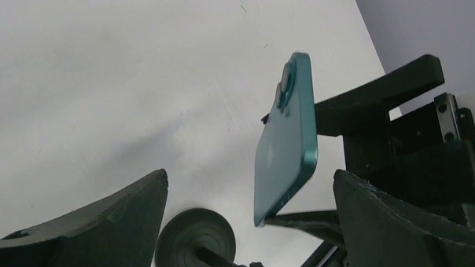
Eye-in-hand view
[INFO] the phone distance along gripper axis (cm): 2
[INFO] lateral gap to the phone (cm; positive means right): 2
